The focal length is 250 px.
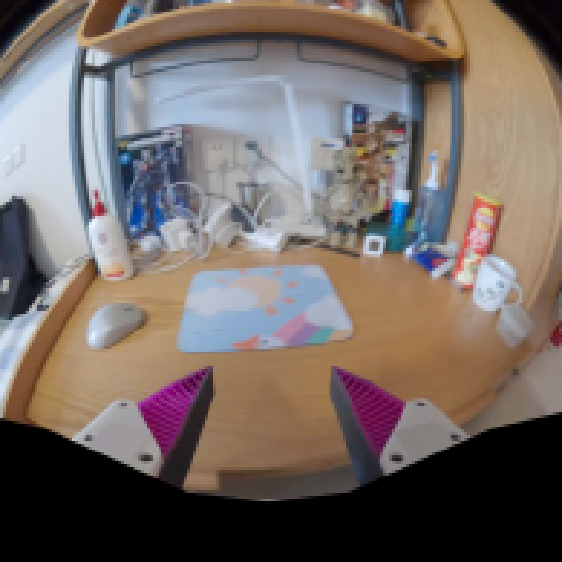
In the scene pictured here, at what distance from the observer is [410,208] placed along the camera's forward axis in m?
0.663

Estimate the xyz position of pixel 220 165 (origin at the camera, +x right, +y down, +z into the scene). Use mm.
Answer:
(-150, -290, 575)

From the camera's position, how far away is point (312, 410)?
0.258 m

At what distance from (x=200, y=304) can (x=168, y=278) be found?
12.2 centimetres

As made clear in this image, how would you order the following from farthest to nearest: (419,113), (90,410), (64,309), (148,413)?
(419,113)
(64,309)
(90,410)
(148,413)

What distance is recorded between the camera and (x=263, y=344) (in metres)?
0.340

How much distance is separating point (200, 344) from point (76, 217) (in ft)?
2.113

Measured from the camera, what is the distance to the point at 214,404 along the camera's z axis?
0.259m

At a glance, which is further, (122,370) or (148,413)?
(122,370)

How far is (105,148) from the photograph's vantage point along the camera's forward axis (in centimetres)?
47.1

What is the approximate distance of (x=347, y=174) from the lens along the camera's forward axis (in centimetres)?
58.6

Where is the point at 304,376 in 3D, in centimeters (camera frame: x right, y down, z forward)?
(3.0, 11.8, 29.9)

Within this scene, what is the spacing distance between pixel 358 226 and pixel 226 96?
471 mm

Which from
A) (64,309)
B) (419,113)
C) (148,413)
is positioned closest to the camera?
(148,413)

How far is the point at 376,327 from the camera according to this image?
0.372 metres

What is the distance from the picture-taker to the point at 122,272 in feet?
1.484

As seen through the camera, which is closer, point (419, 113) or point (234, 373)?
point (234, 373)

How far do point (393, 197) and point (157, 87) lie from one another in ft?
2.345

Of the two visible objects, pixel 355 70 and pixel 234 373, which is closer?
pixel 234 373

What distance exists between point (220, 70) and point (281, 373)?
65.8 cm

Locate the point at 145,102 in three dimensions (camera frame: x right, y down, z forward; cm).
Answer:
(-33.6, -45.0, 44.2)

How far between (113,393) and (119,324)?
0.115 meters

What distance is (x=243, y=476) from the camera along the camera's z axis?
18.6cm
